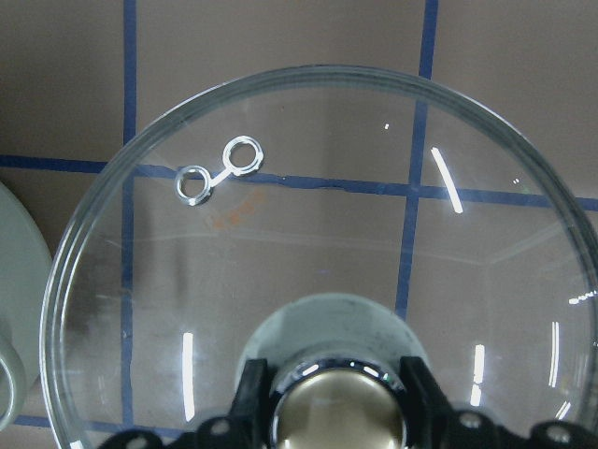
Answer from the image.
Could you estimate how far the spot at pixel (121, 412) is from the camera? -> Looks like 36.8 cm.
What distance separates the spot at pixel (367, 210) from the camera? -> Around 36.3 cm.
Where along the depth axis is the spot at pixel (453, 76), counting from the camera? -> The spot at pixel (453, 76) sits about 34.2 cm away.
